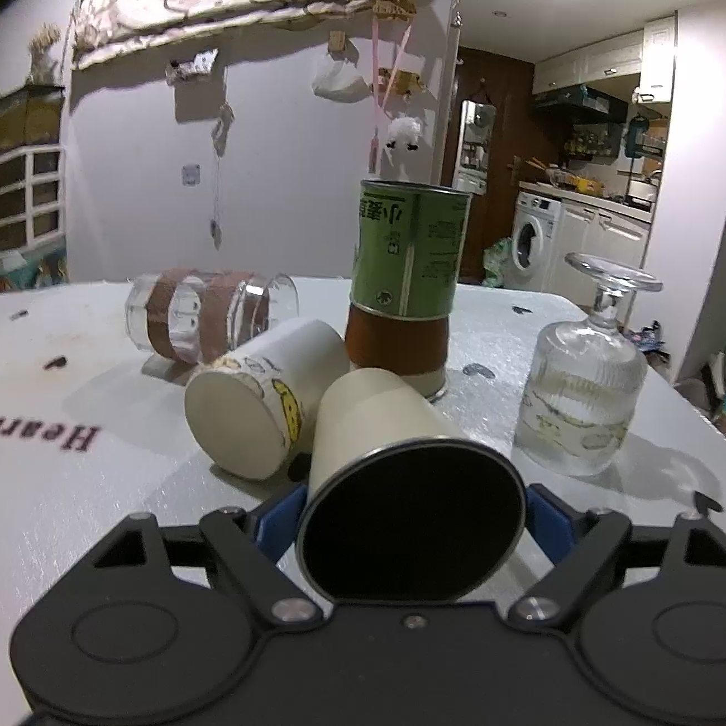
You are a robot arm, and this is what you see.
how far away is the tin from the camera in this shot
Use a full sentence. The range from the camera to the tin is 0.249 m.
Is the tin's width under 0.03 m? no
Compute the depth of the bench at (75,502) in camera coordinates. Use a full sentence. From where the picture was taken, the bench is about 0.162 m away.
